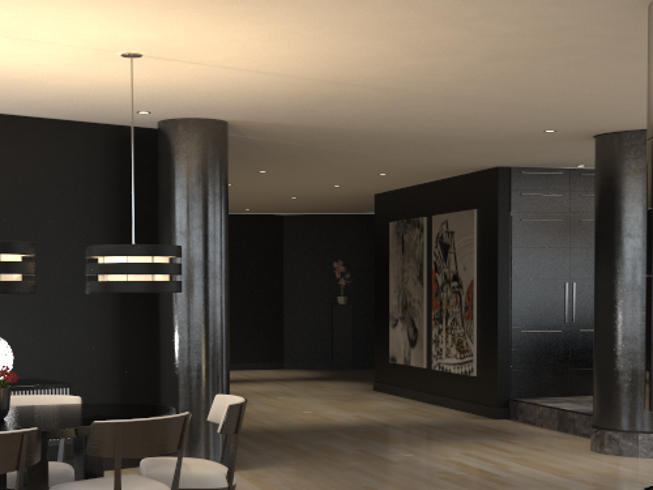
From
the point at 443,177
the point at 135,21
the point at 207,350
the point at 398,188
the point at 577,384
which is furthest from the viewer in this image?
the point at 398,188

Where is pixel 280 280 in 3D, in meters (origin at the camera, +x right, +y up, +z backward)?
(-0.82, -0.63, -20.35)

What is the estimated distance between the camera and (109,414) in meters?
6.04

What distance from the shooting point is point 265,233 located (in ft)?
66.5

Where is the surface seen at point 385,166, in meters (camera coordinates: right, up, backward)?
(0.63, 0.83, -12.55)

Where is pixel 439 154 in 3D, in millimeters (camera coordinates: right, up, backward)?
(1102, 874, -11500)

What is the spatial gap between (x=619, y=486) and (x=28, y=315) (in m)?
4.53

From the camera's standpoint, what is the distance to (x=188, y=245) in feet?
28.9

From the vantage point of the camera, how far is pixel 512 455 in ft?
32.3

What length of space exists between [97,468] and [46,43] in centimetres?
229

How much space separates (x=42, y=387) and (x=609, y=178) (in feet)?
16.6

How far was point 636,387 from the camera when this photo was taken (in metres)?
9.75

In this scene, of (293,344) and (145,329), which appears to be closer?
(145,329)

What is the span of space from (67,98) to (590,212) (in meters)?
6.91

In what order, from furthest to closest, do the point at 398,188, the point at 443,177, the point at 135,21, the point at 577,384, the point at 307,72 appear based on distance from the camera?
the point at 398,188, the point at 443,177, the point at 577,384, the point at 307,72, the point at 135,21

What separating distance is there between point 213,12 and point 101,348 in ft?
13.6

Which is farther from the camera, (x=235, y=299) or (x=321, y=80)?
(x=235, y=299)

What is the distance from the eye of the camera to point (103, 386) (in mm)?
8973

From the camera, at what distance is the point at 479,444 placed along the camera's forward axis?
1049cm

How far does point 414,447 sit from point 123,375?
2.82 metres

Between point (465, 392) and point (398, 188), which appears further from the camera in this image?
point (398, 188)

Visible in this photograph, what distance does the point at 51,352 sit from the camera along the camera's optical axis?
869 centimetres

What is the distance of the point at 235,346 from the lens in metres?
20.0
